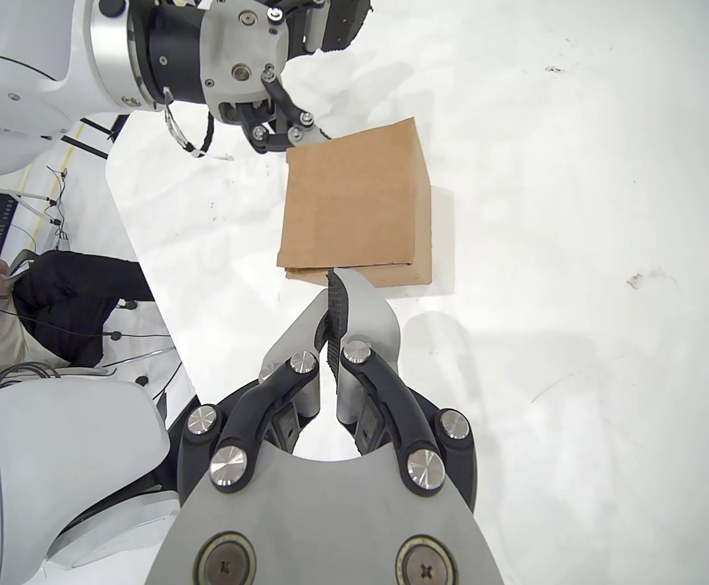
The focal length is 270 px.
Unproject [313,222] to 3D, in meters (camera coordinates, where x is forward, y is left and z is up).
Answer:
(0.171, 0.013, 0.041)

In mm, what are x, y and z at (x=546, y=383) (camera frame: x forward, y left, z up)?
(159, -137, -61)

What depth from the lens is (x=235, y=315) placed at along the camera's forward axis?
0.963 feet

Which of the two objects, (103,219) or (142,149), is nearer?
(142,149)

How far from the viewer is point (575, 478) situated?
145 mm

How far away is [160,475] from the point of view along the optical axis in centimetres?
37.6

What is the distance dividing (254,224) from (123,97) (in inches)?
5.83

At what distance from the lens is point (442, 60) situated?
0.214 m

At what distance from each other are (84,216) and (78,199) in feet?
0.858

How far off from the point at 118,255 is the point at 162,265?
169.9 centimetres

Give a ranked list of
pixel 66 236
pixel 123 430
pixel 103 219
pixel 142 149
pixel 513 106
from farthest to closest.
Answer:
pixel 66 236 > pixel 103 219 > pixel 142 149 > pixel 123 430 > pixel 513 106

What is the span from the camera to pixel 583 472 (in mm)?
144

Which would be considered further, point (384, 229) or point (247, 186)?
point (247, 186)

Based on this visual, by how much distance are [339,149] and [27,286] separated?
1122 millimetres

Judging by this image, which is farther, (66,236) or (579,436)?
(66,236)

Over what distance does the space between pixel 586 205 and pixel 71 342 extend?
125.4 cm

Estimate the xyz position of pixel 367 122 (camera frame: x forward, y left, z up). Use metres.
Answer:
(0.243, -0.032, 0.153)

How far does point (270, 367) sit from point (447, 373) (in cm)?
15.0

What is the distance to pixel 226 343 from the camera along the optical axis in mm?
295

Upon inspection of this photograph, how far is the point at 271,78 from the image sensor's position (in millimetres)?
162

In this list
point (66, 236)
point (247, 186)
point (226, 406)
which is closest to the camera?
point (226, 406)

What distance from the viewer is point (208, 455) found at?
6.7cm

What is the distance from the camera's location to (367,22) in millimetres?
255
